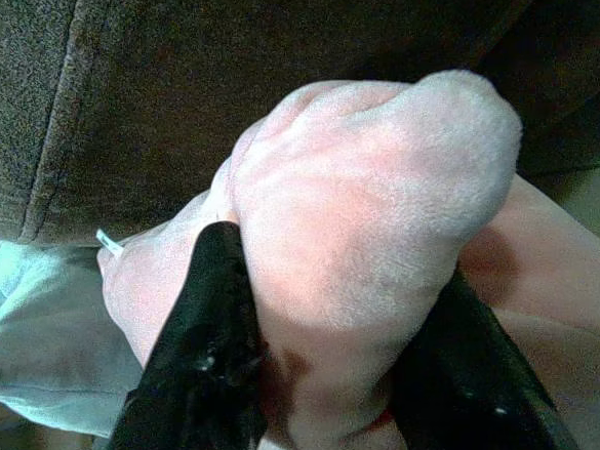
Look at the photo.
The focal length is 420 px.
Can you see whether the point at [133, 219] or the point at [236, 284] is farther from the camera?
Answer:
point at [133, 219]
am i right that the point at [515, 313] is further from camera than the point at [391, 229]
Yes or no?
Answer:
Yes.
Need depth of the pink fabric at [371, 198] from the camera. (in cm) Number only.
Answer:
6
